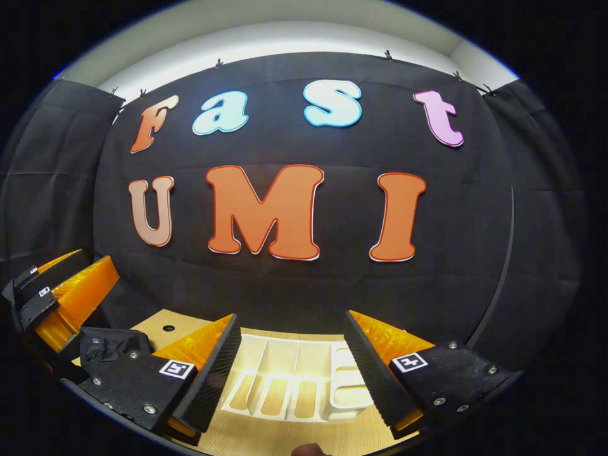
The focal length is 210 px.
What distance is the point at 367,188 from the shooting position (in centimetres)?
52.5

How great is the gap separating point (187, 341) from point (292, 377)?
525mm

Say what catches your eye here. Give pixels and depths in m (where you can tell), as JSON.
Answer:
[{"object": "table", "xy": [257, 440]}, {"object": "white slotted bookshelf", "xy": [295, 386], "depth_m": 0.393}]

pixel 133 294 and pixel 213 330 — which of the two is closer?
pixel 213 330

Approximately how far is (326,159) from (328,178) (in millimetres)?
61

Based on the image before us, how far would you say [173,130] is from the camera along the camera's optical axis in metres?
0.560

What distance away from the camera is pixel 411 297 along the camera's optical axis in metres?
0.594

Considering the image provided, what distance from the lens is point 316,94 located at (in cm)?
50.7

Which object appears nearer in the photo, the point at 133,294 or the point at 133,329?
the point at 133,329

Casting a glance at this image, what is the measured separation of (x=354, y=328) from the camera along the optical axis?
122 millimetres

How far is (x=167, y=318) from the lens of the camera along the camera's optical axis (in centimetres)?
65.8

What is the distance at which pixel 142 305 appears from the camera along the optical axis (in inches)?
28.00

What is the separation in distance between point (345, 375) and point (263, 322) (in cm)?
43.6

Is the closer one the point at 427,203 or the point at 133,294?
the point at 427,203

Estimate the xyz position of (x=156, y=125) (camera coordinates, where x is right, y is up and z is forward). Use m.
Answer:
(-0.594, 0.498, 0.566)

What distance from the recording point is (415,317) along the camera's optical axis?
0.612m

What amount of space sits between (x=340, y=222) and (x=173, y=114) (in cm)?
78.4

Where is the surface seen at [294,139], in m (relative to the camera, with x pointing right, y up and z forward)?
(-0.022, 0.285, 0.527)
